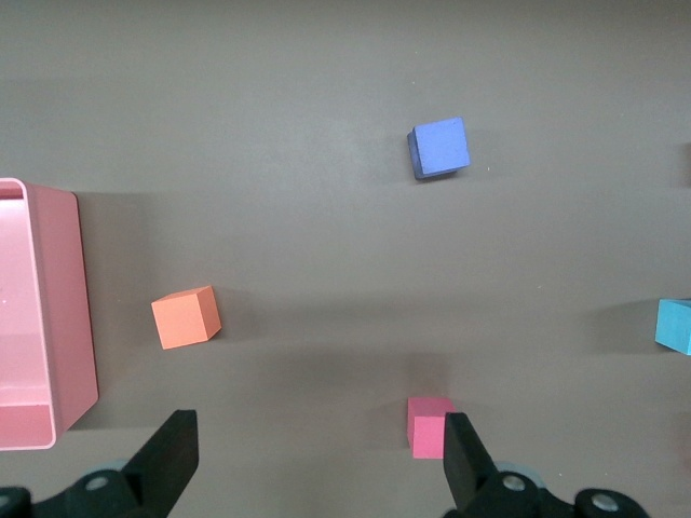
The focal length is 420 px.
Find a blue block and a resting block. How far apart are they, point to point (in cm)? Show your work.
Blue block: at (437, 145), depth ≈ 50.1 cm
Resting block: at (425, 412), depth ≈ 55.1 cm
Offset across the image ≈ 33.9 cm
Depth offset = 55.1 - 50.1 = 5.0 cm
Total distance = √(offset across the image² + depth offset²) = √(33.9² + 5.0²) = 34.3 cm
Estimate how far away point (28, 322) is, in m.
0.579
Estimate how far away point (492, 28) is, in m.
0.540
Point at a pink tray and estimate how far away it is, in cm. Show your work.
Position in the image: (49, 387)
Opposite edges: (49, 188), (49, 447)
Size in pixels = 447 - 188 = 259 px
Physical size ≈ 31.2 cm
Depth = focal length × physical size / size in pixels = 420 × 31.2 / 259 = 50.6 cm
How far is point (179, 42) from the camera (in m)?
0.541
